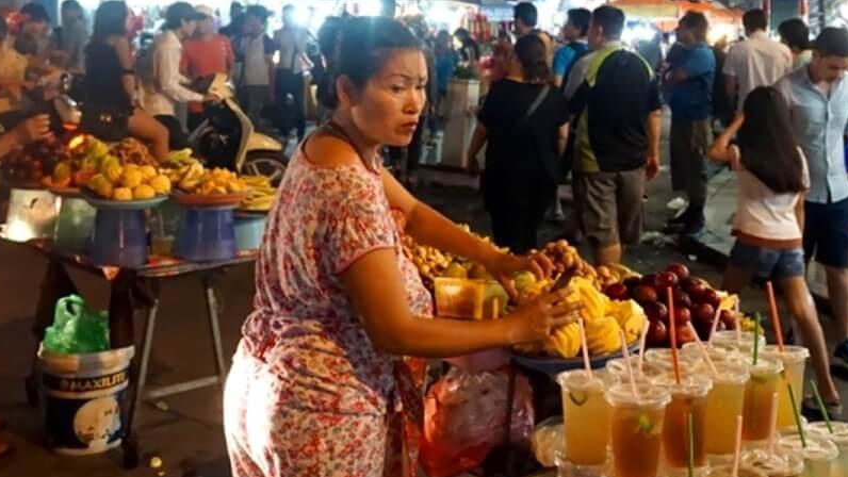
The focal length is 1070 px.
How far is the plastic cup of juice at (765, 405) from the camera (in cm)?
261.1
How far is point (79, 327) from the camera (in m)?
5.008
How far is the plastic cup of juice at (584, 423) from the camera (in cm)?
245.9
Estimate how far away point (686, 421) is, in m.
2.479
